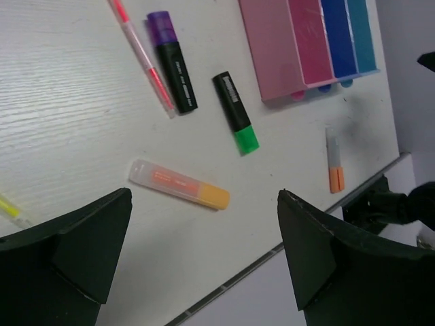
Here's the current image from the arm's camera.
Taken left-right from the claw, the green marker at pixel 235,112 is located 3 centimeters right.
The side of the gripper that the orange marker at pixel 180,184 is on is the left.
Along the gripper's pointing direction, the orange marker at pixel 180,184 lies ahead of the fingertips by 8 centimeters.
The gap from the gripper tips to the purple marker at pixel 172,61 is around 18 centimeters.
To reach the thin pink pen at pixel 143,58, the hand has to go left.
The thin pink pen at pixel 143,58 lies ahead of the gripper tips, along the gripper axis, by 17 centimeters.
